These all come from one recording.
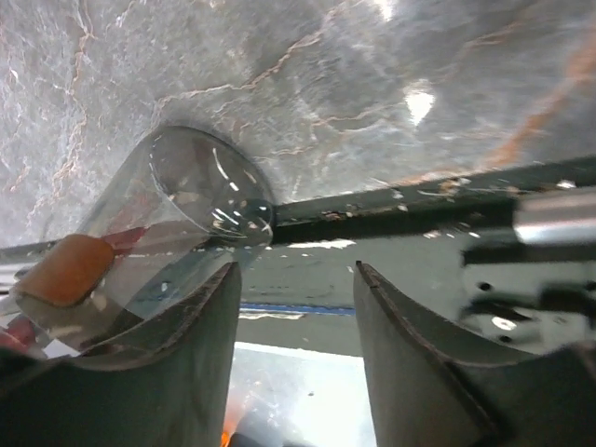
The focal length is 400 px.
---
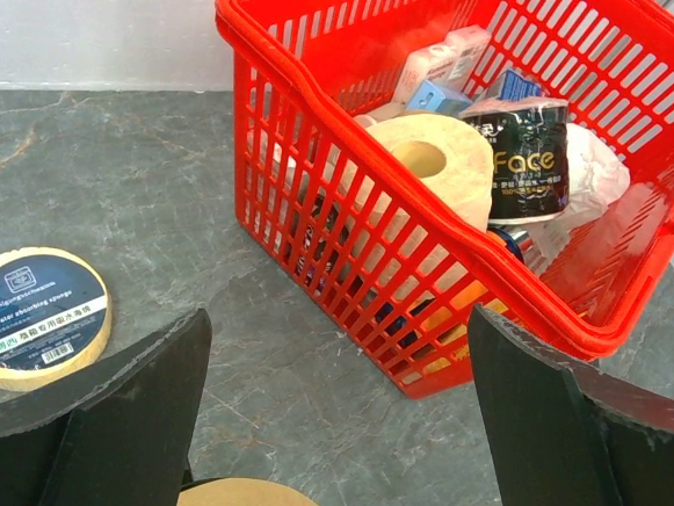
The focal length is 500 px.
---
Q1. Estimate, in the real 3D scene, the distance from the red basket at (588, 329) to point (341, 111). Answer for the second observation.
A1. 17.7cm

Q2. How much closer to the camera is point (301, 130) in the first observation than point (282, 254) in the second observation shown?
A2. 29.2cm

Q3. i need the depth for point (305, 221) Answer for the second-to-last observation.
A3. 22.7cm

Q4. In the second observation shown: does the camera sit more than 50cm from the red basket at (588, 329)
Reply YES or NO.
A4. NO

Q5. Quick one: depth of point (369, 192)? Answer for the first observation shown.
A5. 19.1cm

